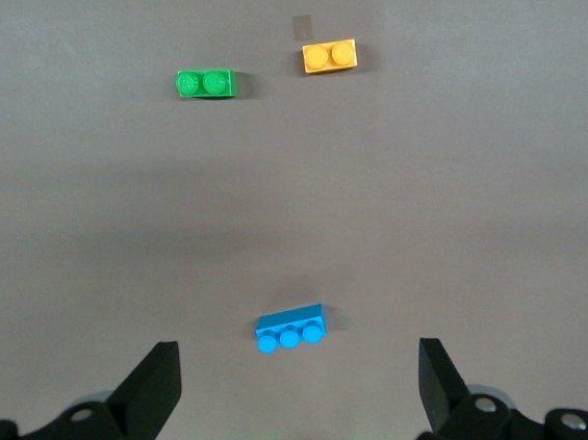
### Is the yellow block located at (334, 55) left or right of the gripper, and by how much? (Unit: inches) Digits only. Count right as positive.
+0.7

### Side of the green brick located at (218, 83) with respect to the end effector: left or right?
left

### Tell me the along-axis distance from the gripper's tips to the yellow block located at (334, 55). (Unit: inches) Digits only.
12.9

### If the gripper moves 8 in in the direction it points, is it still short of the green brick located at (218, 83), or not? Write 1 for yes and 0 for no.
1

